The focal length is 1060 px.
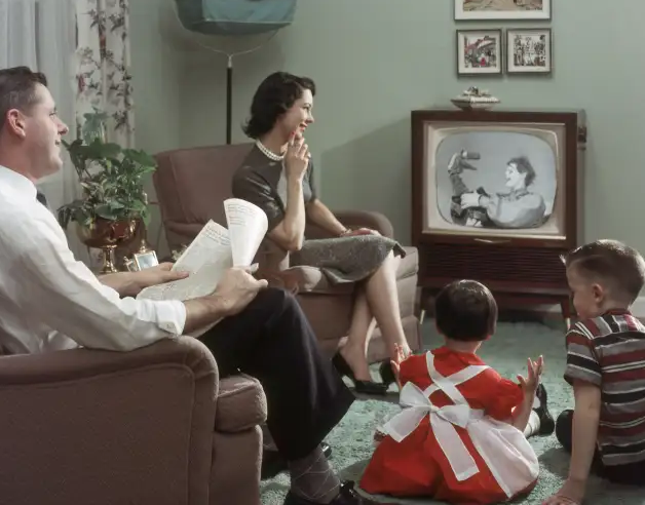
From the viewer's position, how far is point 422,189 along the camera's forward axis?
414 cm

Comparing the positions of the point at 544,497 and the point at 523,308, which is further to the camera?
the point at 523,308

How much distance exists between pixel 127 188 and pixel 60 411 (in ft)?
5.34

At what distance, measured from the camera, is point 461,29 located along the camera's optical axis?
4.47 meters

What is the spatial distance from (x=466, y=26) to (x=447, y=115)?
0.57 m

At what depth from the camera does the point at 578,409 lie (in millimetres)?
2497

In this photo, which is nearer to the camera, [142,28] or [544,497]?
[544,497]

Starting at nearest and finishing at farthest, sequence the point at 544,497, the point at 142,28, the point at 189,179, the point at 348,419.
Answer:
the point at 544,497
the point at 348,419
the point at 189,179
the point at 142,28

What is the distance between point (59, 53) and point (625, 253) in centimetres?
216

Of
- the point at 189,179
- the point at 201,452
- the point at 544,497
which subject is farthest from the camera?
the point at 189,179

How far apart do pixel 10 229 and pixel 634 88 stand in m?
3.06

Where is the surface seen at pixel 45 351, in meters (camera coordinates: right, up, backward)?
(-0.54, -0.19, -2.06)

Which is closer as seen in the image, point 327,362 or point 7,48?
point 327,362

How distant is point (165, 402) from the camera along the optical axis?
6.59 feet

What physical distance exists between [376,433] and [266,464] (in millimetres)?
359

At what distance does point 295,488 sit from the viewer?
2348mm

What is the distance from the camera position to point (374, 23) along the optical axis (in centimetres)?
457

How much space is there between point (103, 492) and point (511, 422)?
102cm

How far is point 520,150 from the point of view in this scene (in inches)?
161

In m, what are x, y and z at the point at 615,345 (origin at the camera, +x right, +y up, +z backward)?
(0.69, -0.22, -2.50)

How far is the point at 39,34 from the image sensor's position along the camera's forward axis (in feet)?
12.0

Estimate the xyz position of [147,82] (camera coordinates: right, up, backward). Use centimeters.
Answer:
(-76, 73, -460)

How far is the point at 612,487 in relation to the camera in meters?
2.61
